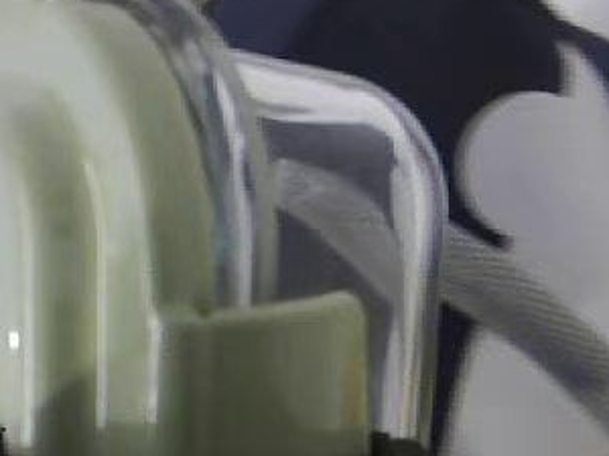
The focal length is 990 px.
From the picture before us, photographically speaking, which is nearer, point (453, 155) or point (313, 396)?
point (313, 396)

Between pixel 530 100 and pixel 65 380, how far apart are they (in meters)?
0.178

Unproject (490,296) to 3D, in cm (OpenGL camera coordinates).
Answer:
(4.2, -1.6, -23.1)

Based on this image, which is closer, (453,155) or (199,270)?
(199,270)

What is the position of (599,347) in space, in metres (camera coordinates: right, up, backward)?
(0.071, -0.030, -0.252)

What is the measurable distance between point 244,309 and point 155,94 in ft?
0.076

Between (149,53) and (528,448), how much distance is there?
0.190 m

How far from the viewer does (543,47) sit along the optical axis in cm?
25.4

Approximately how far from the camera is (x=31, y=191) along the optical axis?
10.2 centimetres

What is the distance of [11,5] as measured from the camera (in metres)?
0.116

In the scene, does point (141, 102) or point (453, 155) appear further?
point (453, 155)

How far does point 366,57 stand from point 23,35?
0.113 meters

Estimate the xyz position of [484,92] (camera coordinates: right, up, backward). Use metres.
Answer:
(0.041, 0.031, -0.240)

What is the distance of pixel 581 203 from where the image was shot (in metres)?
0.272

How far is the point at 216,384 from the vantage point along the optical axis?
0.095 metres

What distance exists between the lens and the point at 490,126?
0.244 meters

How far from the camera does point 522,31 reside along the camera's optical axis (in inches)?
9.73

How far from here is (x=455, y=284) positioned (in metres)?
0.224

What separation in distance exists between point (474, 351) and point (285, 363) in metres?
0.158

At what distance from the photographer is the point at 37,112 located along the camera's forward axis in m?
0.105

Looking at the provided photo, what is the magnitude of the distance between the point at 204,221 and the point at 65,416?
2.5cm
